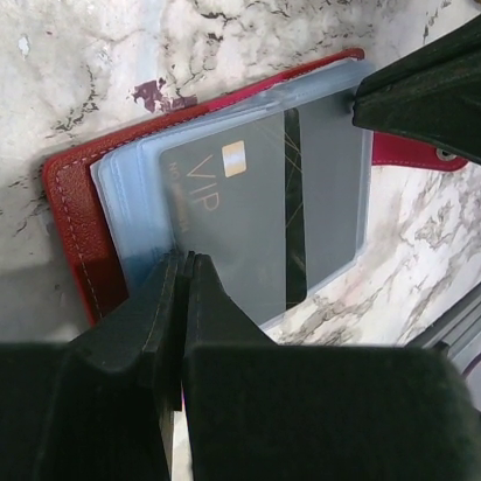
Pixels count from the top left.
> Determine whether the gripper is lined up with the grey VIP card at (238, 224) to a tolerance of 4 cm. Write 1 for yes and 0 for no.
1
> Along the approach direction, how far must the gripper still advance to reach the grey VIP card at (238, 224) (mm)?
Roughly 18 mm.
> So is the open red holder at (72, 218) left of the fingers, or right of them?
I'd say left.
